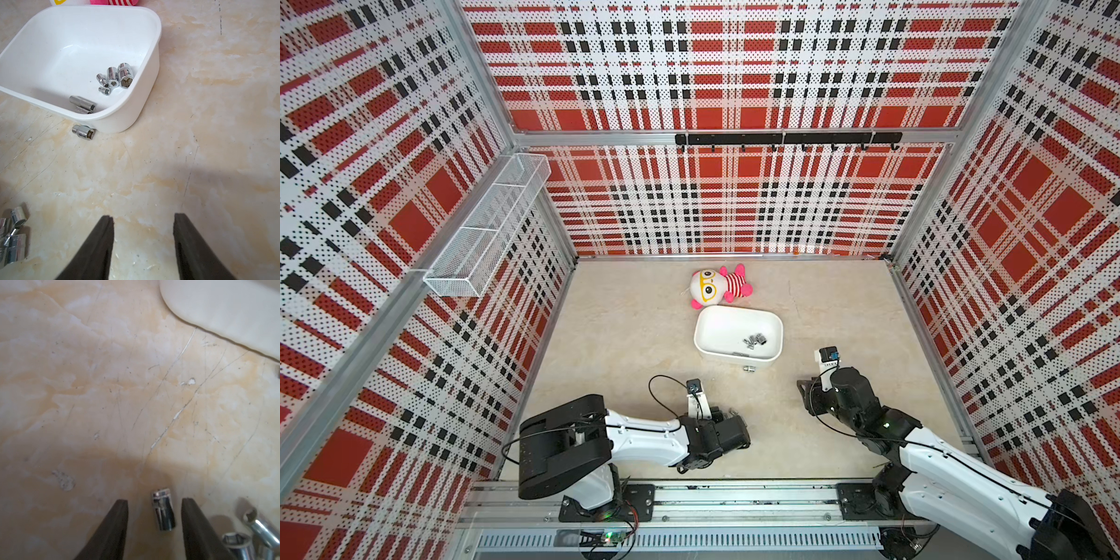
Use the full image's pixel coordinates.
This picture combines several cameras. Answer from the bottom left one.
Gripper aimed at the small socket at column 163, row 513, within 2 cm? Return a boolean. True
